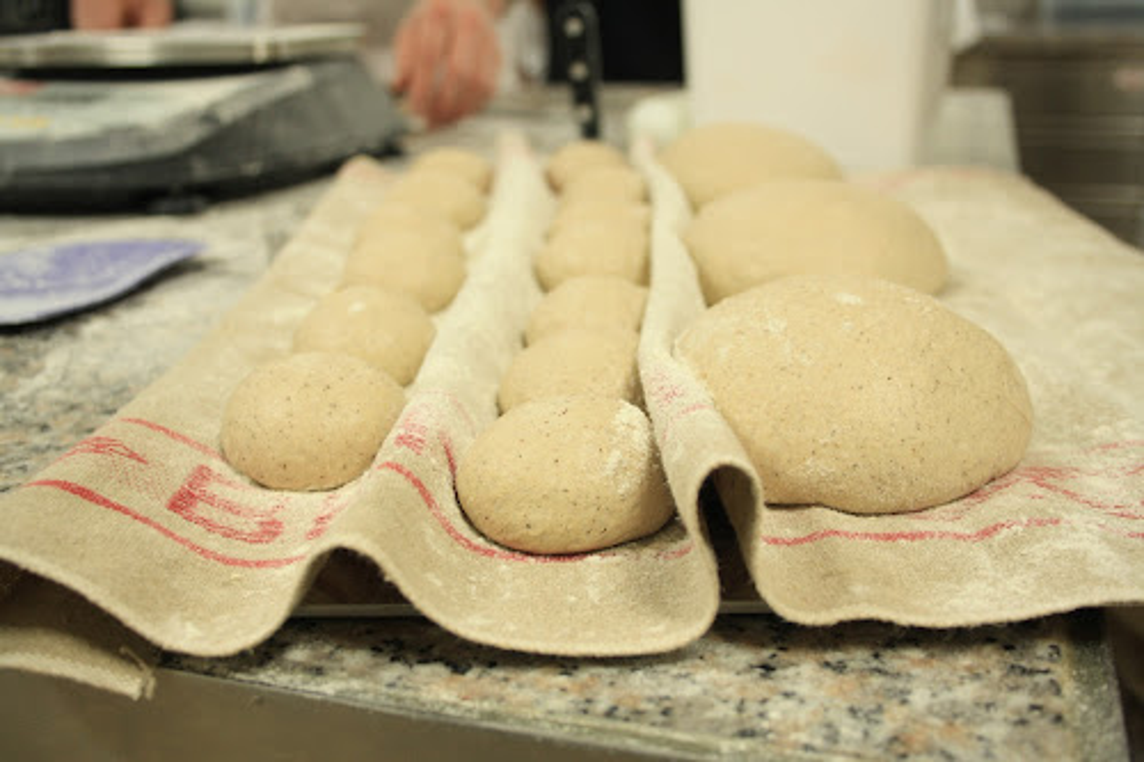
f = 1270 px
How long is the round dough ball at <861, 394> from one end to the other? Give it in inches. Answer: approx. 7.1in
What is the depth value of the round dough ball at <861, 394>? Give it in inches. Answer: approx. 24.5in
